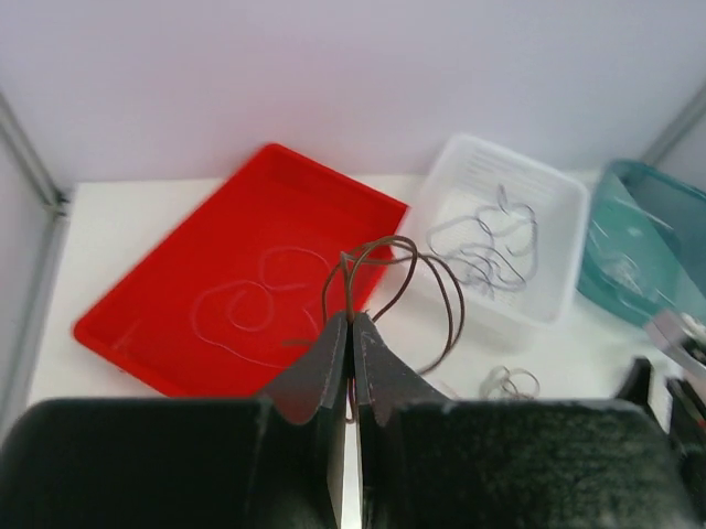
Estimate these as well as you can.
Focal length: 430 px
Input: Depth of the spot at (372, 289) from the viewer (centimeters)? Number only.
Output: 62.5
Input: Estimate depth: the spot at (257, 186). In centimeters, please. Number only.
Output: 75.0
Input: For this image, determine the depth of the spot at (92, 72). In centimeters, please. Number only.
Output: 59.0
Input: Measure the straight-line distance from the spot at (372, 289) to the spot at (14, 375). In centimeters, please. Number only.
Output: 48.9
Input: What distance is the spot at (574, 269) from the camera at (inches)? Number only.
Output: 25.5
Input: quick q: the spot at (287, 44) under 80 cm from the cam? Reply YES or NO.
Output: YES
